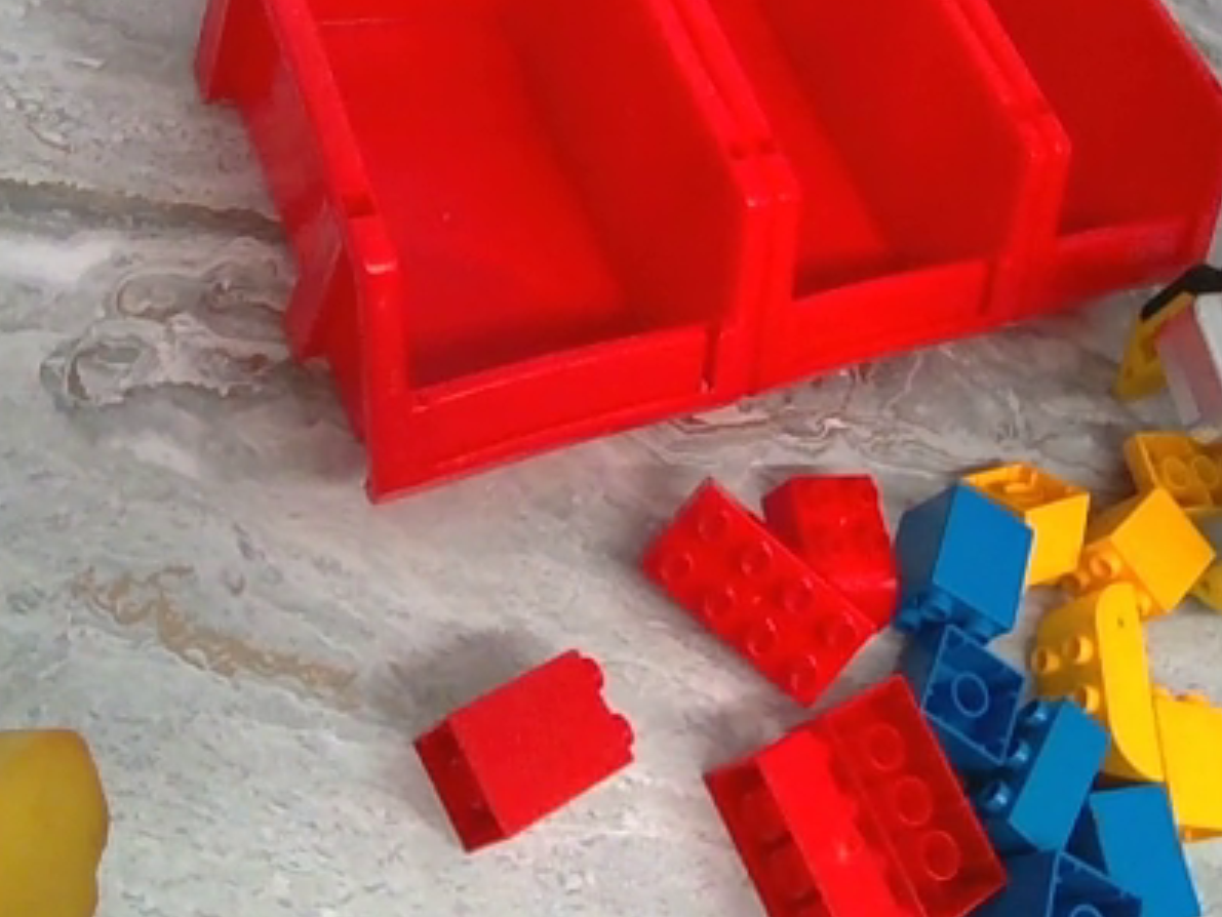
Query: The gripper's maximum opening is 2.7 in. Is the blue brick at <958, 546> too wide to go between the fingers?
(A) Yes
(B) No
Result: (B)
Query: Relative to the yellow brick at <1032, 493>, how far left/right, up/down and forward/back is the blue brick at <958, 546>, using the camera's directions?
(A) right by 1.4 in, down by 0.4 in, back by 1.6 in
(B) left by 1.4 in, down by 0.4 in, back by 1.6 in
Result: (B)
